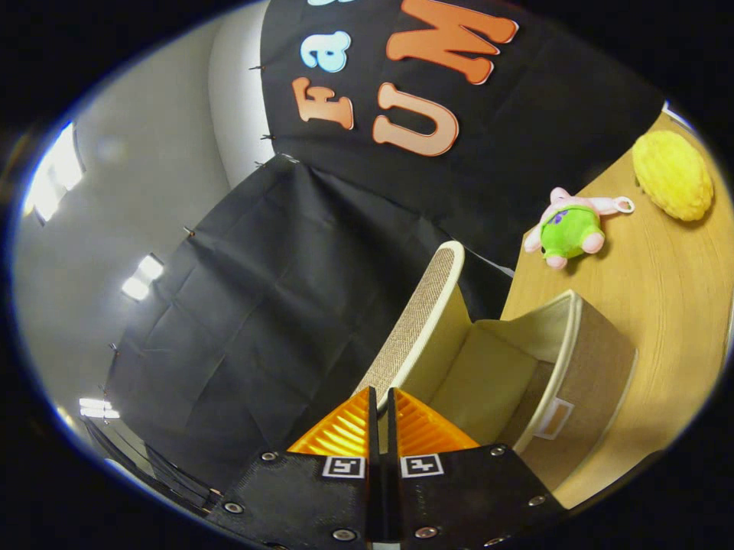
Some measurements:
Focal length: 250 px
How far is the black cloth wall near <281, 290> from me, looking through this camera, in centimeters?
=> 98.8 cm
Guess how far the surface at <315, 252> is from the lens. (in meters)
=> 1.053 m
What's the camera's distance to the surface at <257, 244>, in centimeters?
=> 109.6 cm
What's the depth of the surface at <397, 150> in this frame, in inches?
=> 34.1 in
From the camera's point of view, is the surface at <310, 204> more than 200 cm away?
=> no
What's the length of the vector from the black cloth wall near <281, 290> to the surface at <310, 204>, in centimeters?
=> 51.2 cm
